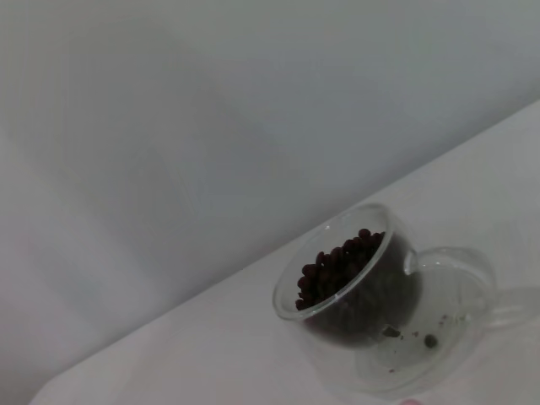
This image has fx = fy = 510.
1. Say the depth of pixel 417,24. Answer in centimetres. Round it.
45 cm.
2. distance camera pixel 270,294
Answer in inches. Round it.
20 in.
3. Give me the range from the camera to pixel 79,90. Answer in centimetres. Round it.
55 cm.
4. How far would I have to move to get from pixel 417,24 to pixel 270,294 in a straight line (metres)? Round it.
0.29 m.
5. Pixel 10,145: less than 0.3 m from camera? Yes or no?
No.
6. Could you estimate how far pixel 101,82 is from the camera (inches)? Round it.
21 in.
